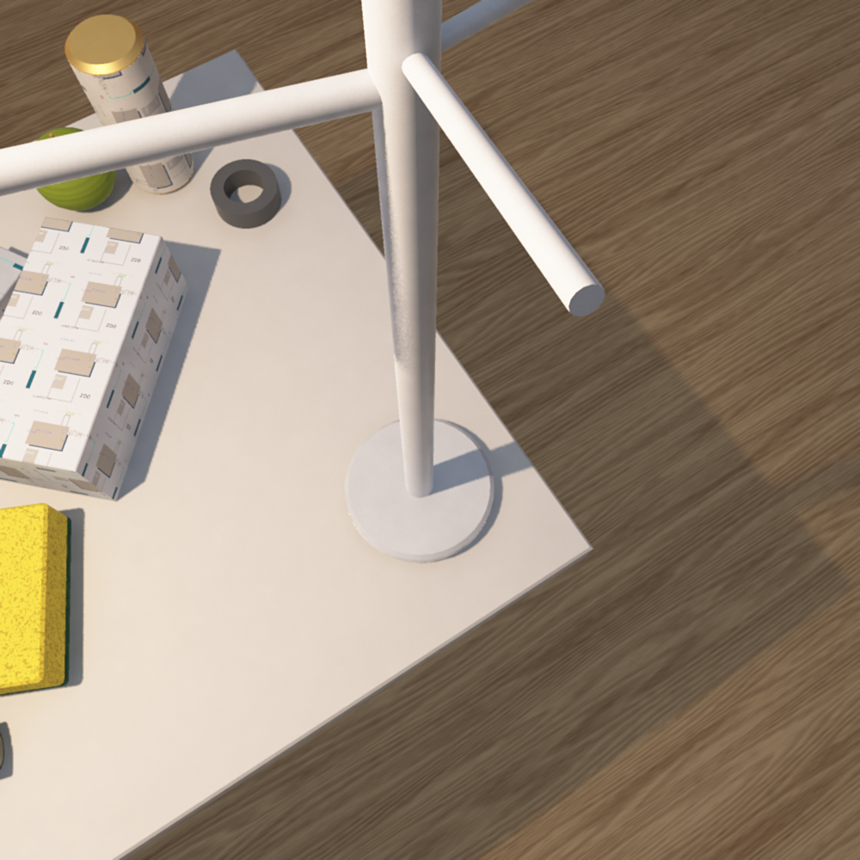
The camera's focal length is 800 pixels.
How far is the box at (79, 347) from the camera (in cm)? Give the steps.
Actual size ≈ 18.7 cm
Edges: (33, 485), (120, 229)
Size in pixels = sqrt((120 - 33)^2 + (485 - 229)^2) = 270 px
Distance = focal length * actual size / size in pixels = 800 * 18.7 / 270 = 55.4 cm
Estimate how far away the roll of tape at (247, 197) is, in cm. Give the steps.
Actual size ≈ 5.7 cm
Edges: (235, 161), (257, 226)
Size in pixels = sqrt((257 - 235)^2 + (226 - 161)^2) = 69 px
Distance = focal length * actual size / size in pixels = 800 * 5.7 / 69 = 66.1 cm
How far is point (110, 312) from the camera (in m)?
0.537
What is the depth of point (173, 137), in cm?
19.7
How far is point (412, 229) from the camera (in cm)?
25.8
